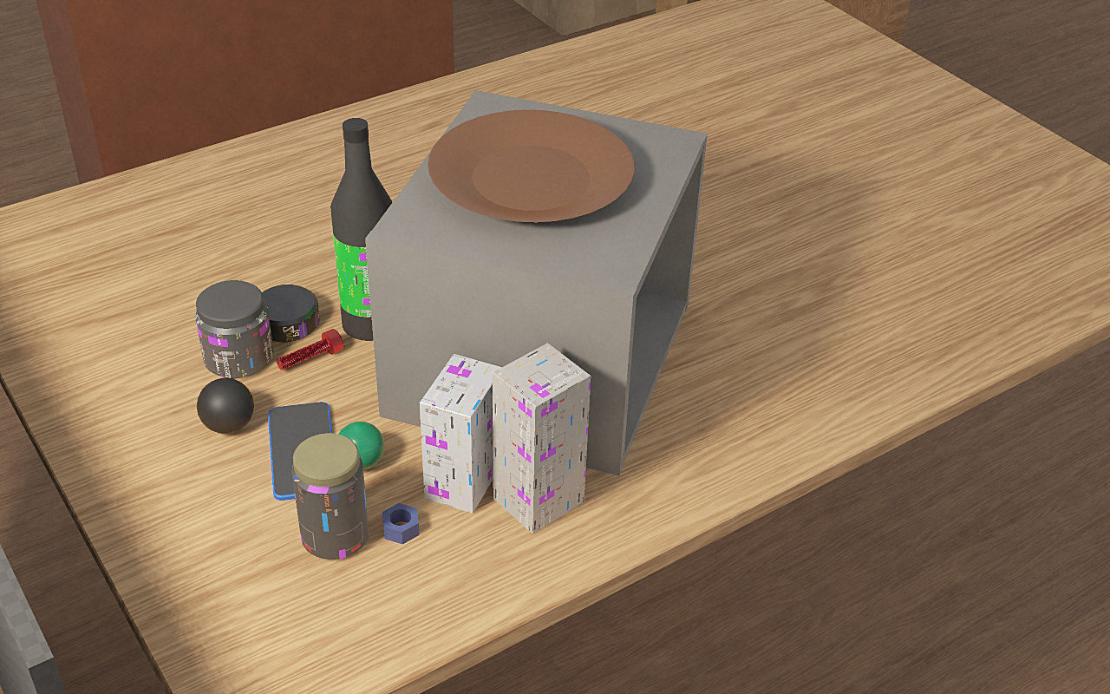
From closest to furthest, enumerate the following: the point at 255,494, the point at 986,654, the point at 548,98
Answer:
the point at 255,494 < the point at 548,98 < the point at 986,654

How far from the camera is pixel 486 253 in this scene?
1.494 m

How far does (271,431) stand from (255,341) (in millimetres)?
125

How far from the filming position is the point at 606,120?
67.41 inches

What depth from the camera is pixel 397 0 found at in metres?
2.899

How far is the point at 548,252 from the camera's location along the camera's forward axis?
1500 mm

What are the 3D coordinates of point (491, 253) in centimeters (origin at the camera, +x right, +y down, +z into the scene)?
(-6.9, -10.1, 149.5)

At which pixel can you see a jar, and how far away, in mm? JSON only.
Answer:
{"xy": [330, 496], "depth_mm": 1437}

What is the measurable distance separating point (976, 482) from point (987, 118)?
2.765 feet

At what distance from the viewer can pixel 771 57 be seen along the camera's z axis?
2400 millimetres

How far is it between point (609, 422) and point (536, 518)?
138 mm

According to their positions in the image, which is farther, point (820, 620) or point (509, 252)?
point (820, 620)

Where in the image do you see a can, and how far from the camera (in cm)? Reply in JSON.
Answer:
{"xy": [291, 311], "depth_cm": 177.7}

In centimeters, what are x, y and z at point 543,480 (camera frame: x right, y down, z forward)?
(-1.3, 14.5, 149.9)

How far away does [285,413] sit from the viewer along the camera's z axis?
65.78 inches

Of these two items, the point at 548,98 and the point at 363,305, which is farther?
the point at 548,98

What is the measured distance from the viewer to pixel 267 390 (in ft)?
5.621

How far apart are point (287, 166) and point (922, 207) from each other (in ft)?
3.142

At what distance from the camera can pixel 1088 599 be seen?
2555mm
